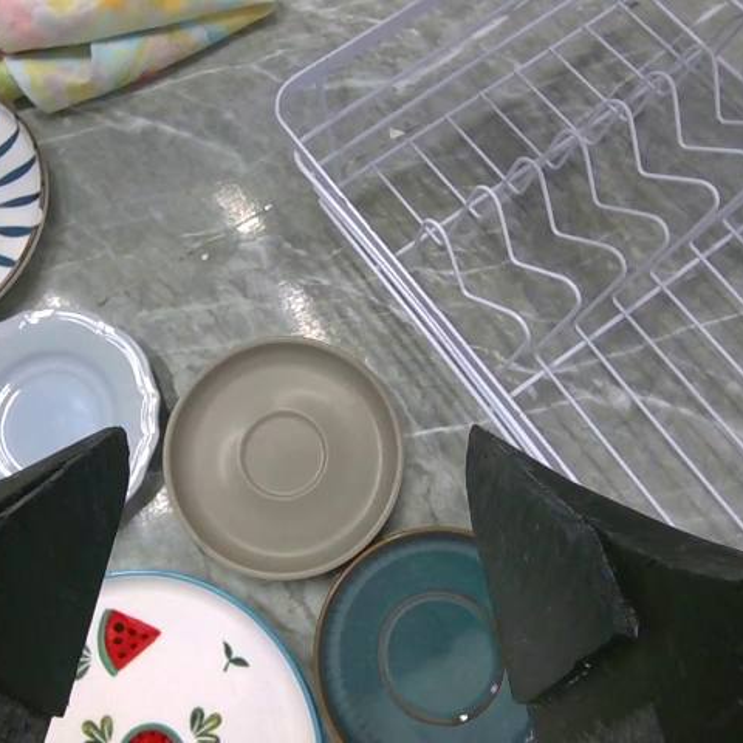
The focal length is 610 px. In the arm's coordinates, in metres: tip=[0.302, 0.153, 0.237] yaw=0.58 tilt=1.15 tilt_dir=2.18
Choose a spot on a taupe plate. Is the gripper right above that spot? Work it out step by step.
Taupe plate: at (284, 457)
Where the gripper would land: (336, 499)
Error right in the picture ≈ -0.032 m
Error up in the picture ≈ 0.026 m
Picture right, in the arm's axes = (cos(yaw), sin(yaw)) = (cos(0.58), sin(0.58)) = (0.836, 0.548)
Picture up, in the arm's axes = (-sin(yaw), cos(yaw)) = (-0.548, 0.836)
Move = error right × picture right + error up × picture up = -0.032 × (0.836, 0.548) + 0.026 × (-0.548, 0.836) = (-0.041, 0.004) m
Target = tip + move = (0.302, 0.153) + (-0.041, 0.004) = (0.261, 0.157) m
Length of the move = √((-0.041)² + 0.004²) = 0.041 m
Lined up (within 0.02 m)? 0.041 ≥ 0.02, so no
